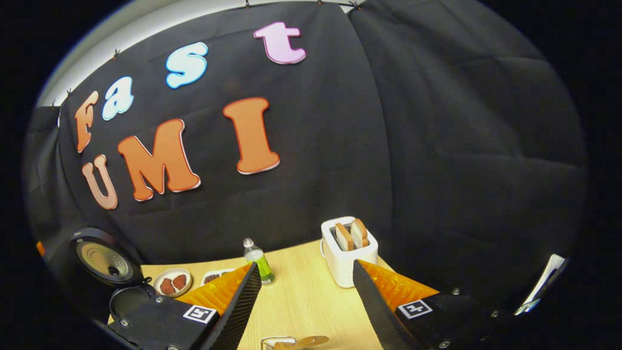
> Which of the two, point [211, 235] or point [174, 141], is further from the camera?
point [211, 235]
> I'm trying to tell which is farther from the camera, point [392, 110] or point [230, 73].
point [392, 110]
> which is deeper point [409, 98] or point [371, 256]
point [409, 98]
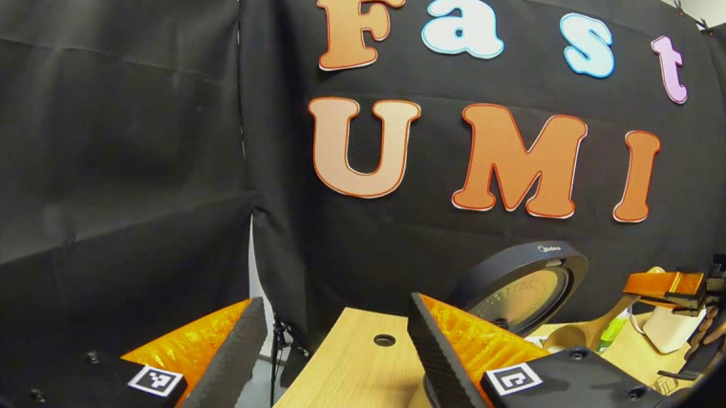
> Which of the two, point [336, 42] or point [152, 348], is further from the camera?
point [336, 42]
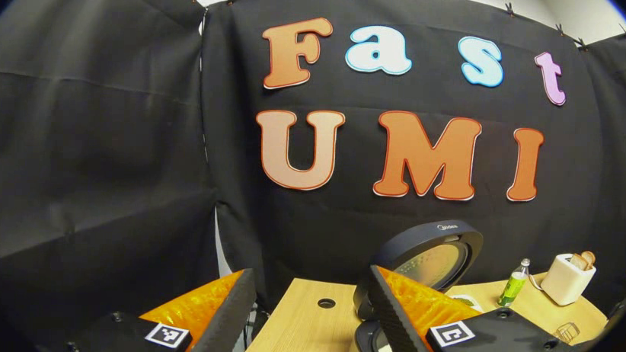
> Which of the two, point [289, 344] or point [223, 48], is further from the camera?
point [223, 48]
